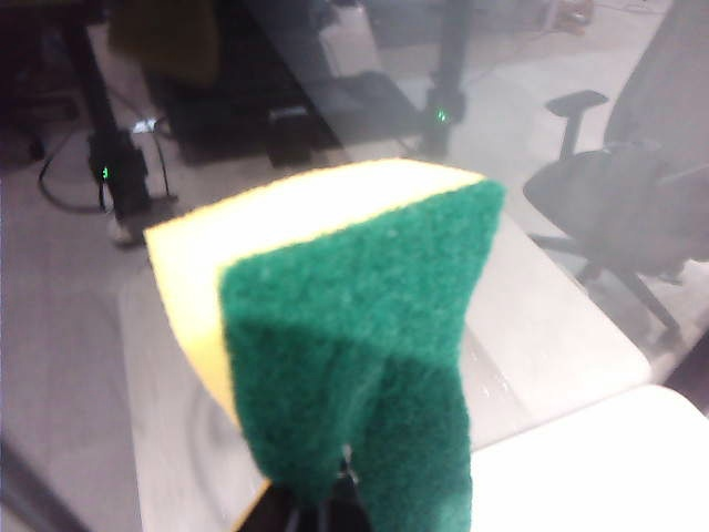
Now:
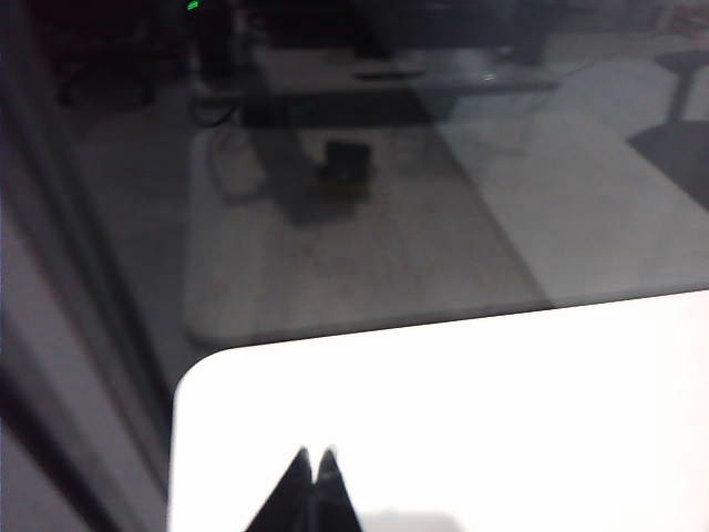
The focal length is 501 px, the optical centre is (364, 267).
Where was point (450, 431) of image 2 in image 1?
out of view
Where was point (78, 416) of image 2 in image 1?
out of view
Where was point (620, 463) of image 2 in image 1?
out of view
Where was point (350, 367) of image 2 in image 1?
out of view
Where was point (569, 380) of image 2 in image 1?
out of view
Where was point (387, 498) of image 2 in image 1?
out of view
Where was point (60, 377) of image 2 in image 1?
out of view
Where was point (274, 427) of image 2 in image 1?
out of view
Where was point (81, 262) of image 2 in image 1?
out of view
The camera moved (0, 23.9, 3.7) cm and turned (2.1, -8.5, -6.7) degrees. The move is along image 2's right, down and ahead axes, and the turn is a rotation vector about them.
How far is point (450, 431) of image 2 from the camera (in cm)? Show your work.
Same point in image 1: out of view, so can't triangulate
Depth ≈ 43.9 cm
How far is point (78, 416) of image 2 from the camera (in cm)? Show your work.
Same point in image 1: out of view, so can't triangulate
Depth ≈ 42.5 cm
